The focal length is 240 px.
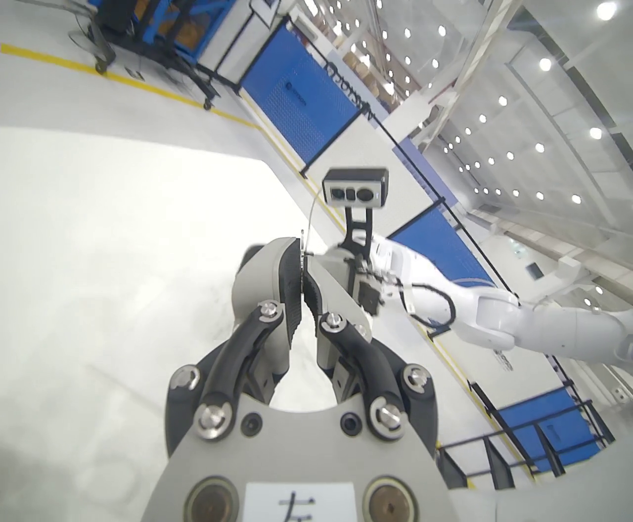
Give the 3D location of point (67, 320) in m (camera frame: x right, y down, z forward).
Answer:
(-0.218, 0.054, 0.201)

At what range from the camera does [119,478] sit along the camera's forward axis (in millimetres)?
171

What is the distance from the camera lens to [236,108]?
2.95m

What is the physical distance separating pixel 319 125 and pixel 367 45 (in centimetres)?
392.0

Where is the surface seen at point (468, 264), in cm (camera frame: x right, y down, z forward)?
(198.9, 4.2, 289.7)

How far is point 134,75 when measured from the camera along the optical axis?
1.72m

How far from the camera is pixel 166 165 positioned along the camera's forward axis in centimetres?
40.4

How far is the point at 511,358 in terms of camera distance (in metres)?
3.19

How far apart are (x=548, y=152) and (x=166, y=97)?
232.98 inches

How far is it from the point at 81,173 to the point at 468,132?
23.173ft

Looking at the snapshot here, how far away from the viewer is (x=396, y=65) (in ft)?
16.50

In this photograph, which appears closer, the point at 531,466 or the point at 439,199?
the point at 439,199

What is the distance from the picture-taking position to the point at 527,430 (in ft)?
10.50

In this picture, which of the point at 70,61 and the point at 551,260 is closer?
the point at 70,61

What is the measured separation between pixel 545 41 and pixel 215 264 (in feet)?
16.16

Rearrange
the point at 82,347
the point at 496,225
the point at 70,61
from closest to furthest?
the point at 82,347 < the point at 70,61 < the point at 496,225

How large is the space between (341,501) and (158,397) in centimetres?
24.4

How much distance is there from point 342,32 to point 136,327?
255.72 inches

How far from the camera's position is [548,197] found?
4.74 m

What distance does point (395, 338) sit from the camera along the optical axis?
2.55 meters

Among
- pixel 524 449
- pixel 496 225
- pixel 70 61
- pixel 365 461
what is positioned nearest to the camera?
pixel 365 461

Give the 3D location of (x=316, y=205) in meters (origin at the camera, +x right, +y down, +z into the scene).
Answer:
(0.107, -0.707, 3.021)

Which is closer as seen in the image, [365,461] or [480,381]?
[365,461]
